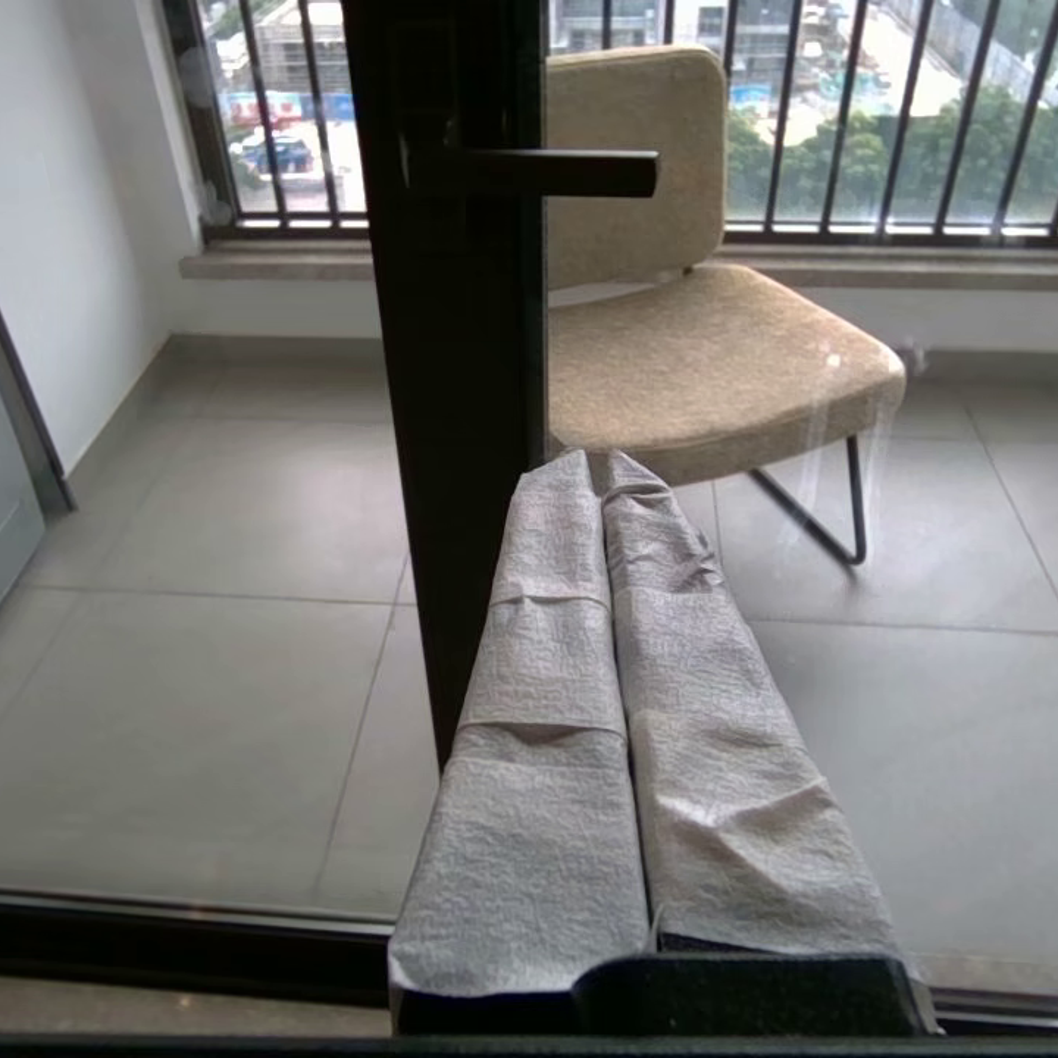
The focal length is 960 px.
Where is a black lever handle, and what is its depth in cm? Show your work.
Pixel: (522, 171)
Edge pixels: (407, 170), (657, 174)
Size in the image = sqrt((657 - 407)^2 + (174 - 170)^2) = 250 px
Real size: about 11.7 cm
Depth = focal length * real size / size in the image = 960 * 11.7 / 250 = 44.9 cm
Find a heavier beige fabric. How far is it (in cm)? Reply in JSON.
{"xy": [634, 100], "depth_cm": 160.8}
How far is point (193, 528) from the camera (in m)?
1.84
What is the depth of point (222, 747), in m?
1.48
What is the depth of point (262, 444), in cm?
202.5
